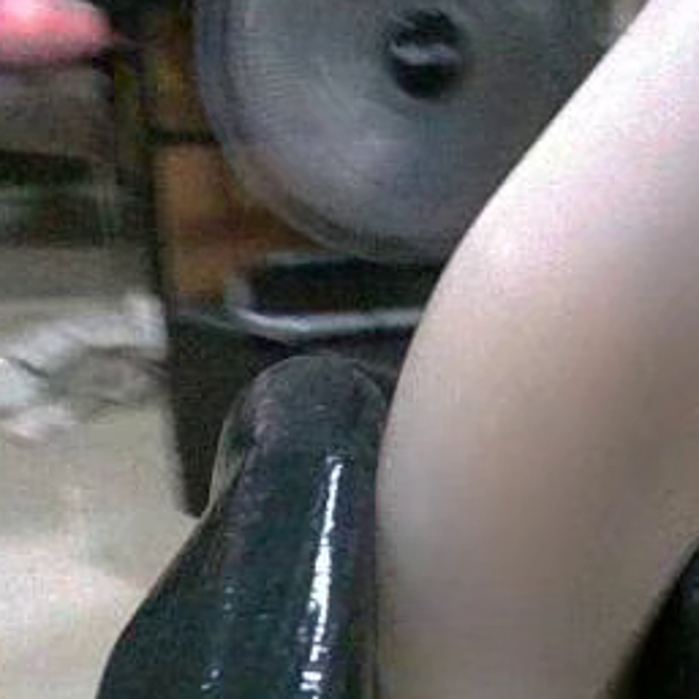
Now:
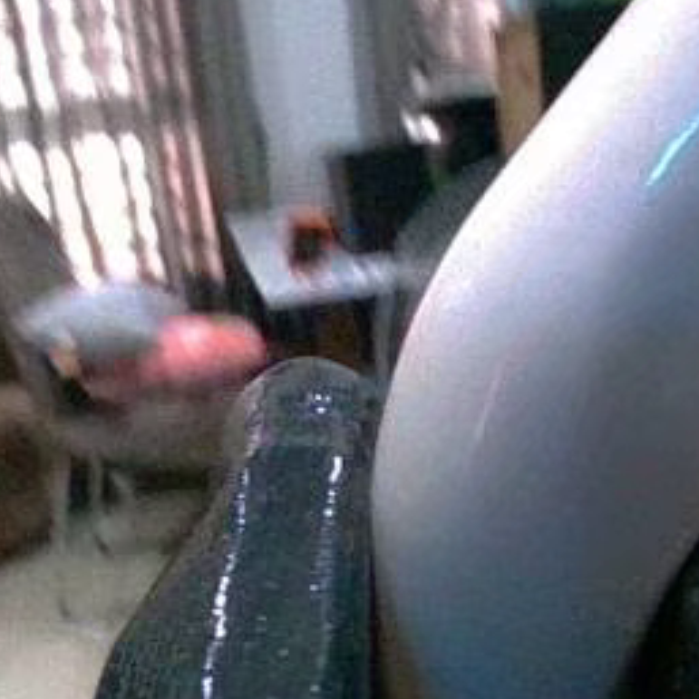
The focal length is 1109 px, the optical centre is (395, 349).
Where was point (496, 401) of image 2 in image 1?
moved
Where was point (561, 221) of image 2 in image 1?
moved
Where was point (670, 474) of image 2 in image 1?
on the gripper
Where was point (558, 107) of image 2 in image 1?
on the gripper
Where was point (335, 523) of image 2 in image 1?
on the gripper
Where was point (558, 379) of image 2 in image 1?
moved
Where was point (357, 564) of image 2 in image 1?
on the gripper
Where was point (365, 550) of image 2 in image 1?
on the gripper
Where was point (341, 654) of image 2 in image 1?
on the gripper
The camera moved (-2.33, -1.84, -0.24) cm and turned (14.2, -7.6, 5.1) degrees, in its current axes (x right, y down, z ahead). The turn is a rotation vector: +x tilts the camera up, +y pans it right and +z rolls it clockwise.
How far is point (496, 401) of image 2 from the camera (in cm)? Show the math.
Match in image 1: it moved, so can't triangulate
Estimated depth ≈ 6.4 cm
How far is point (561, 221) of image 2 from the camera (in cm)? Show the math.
Match in image 1: it moved, so can't triangulate
Estimated depth ≈ 6.3 cm
